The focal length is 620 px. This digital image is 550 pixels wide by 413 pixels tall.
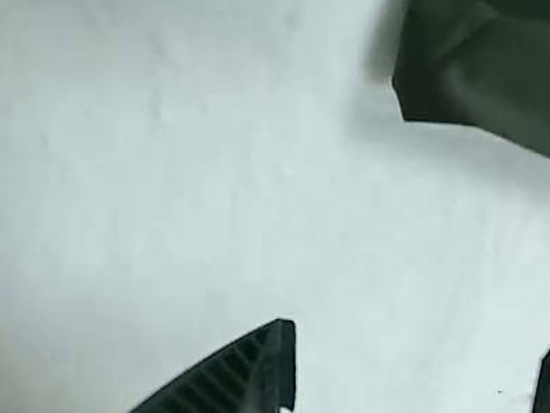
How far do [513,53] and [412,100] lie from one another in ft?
0.100

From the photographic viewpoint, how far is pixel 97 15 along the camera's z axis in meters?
0.210

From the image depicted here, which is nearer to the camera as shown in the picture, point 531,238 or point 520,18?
point 520,18

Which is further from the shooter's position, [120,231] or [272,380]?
[120,231]

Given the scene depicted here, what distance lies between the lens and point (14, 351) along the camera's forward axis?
243 millimetres

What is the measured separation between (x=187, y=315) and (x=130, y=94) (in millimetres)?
81

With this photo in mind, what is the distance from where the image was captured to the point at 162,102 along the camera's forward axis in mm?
215

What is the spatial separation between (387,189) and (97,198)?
10.1cm

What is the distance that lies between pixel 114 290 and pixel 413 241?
111 mm

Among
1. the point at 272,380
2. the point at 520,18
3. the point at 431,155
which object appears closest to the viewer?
the point at 272,380

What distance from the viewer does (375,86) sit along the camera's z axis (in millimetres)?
208

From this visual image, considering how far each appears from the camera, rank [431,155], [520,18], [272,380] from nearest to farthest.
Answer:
[272,380], [520,18], [431,155]

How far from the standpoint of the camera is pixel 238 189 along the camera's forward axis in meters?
0.220

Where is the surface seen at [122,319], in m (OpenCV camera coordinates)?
(-0.057, 0.042, 0.236)

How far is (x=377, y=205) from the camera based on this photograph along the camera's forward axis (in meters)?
0.217

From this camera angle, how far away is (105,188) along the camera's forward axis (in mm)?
224

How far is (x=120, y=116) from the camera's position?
21.8 cm

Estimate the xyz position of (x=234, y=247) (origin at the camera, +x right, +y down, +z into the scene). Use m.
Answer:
(-0.015, 0.015, 0.225)

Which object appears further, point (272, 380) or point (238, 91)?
point (238, 91)

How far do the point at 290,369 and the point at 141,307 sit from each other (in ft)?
0.390

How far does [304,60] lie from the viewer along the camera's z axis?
0.208m

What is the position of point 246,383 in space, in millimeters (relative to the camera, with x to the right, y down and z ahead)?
(-5, 32, 111)

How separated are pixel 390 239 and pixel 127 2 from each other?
11.6 centimetres
